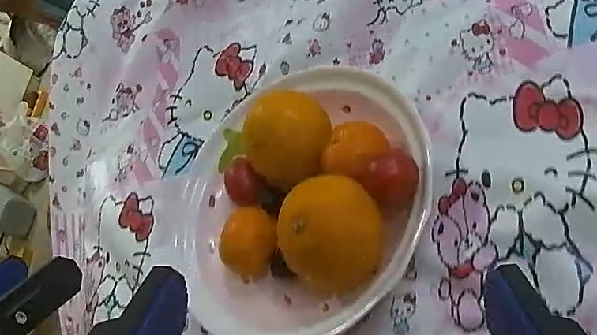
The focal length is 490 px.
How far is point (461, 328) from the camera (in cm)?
22.7
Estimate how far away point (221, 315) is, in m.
0.298
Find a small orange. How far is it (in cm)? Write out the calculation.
Position in the image: (246, 240)
Edges: (236, 273), (259, 208)
Size in pixels = √((259 - 236)² + (273 - 208)²) = 69 px
Actual size ≈ 4.6 cm
Depth = focal length · actual size / size in pixels = 490 · 4.6 / 69 = 32.7 cm
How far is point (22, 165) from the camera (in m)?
1.761
